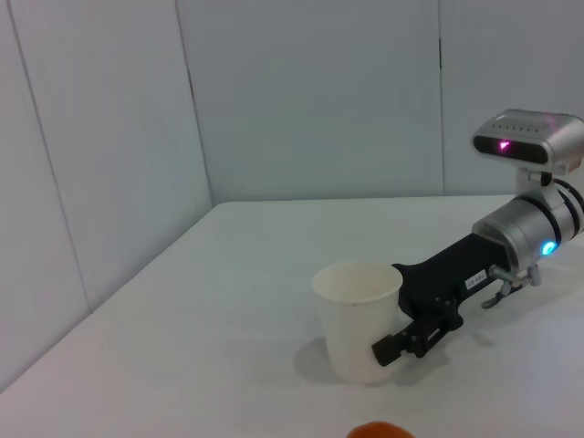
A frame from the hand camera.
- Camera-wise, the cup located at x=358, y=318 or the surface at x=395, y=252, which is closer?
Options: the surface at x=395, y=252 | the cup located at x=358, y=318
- the cup located at x=358, y=318
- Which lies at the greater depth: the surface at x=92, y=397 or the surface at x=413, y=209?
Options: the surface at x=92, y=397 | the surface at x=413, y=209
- the surface at x=413, y=209
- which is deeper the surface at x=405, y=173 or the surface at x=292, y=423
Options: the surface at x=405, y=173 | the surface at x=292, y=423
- the surface at x=405, y=173
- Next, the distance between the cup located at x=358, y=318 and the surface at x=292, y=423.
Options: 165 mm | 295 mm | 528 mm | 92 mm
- 92 mm
